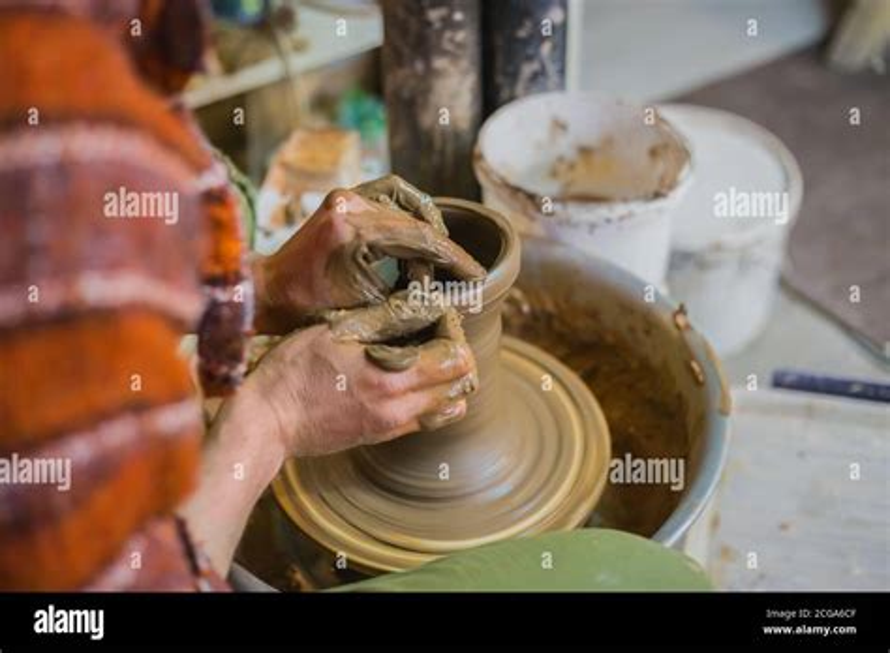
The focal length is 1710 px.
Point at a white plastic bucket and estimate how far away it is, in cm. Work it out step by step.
Pixel: (731, 224)
Edges: (727, 355), (735, 115)
Size in the image = √((735 - 727)² + (355 - 115)²) = 240 px
Real size ≈ 26.0 cm
Depth = focal length · real size / size in the image = 1710 · 26.0 / 240 = 185.2 cm
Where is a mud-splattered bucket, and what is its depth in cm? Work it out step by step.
Pixel: (586, 175)
Edges: (481, 130), (671, 212)
Size in the image = √((671 - 481)² + (212 - 130)²) = 207 px
Real size ≈ 20.6 cm
Depth = focal length · real size / size in the image = 1710 · 20.6 / 207 = 170.2 cm
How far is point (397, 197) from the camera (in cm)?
133.0
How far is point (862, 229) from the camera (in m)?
2.150
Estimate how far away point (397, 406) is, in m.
1.239
